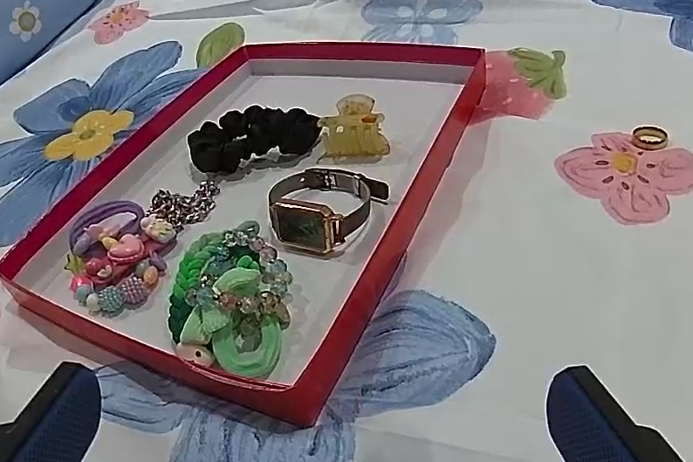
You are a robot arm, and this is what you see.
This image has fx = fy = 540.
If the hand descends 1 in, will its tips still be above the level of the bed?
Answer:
yes
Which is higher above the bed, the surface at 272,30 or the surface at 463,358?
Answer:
the surface at 272,30
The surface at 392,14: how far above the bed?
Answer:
1.2 in
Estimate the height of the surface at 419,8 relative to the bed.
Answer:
1.3 in
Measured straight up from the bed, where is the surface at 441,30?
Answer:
0.7 in
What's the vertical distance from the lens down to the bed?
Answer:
6.4 in
